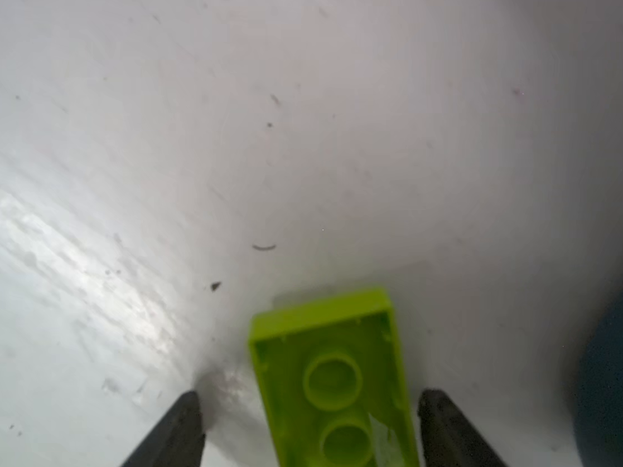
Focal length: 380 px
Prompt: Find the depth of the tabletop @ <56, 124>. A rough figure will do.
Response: Approx. 0.08 m.

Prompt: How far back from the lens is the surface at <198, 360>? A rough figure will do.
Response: Approx. 0.10 m.

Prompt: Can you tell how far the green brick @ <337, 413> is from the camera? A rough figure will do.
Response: Approx. 0.09 m.

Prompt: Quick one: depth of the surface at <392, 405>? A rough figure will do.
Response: Approx. 0.09 m.

